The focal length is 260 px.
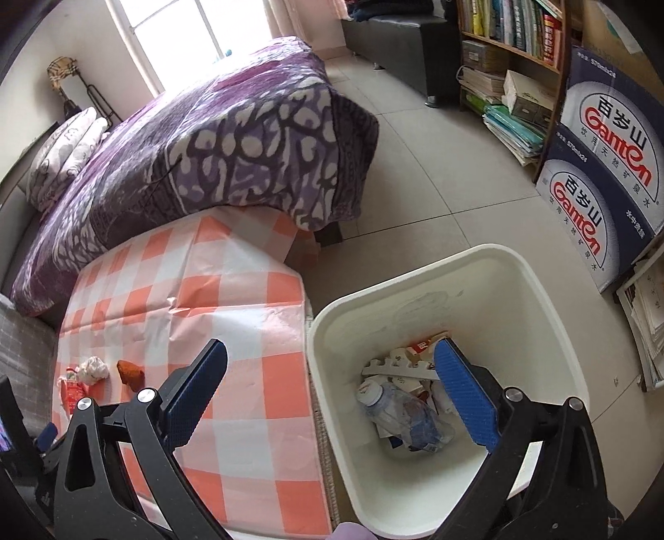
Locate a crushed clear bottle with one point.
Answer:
(407,415)

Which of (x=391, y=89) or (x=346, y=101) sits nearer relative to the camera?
(x=346, y=101)

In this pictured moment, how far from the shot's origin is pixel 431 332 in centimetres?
36.4

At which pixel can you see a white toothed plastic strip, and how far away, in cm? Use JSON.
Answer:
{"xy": [398, 367], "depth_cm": 34.8}

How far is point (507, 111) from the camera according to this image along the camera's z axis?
51.6 cm

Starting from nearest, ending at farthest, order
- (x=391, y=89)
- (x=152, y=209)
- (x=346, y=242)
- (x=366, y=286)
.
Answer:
(x=152, y=209) → (x=366, y=286) → (x=346, y=242) → (x=391, y=89)

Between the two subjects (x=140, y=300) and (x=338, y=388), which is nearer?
(x=338, y=388)

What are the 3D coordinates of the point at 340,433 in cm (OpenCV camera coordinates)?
(0.7, 12.3, 16.7)

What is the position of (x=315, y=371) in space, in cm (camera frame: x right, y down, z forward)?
(-1.4, 7.9, 19.4)

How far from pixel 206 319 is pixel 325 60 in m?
2.278

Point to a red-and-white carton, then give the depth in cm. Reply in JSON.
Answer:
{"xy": [423, 344], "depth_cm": 37.4}

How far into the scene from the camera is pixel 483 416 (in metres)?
0.062

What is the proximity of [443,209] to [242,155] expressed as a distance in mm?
473

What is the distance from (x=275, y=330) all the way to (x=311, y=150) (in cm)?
24.4

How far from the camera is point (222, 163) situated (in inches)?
13.16

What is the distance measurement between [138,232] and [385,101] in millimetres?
1072

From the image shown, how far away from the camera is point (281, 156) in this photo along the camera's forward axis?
32.2cm

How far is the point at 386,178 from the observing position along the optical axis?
66.7 centimetres

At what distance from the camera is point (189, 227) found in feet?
1.110

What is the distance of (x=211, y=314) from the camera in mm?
248
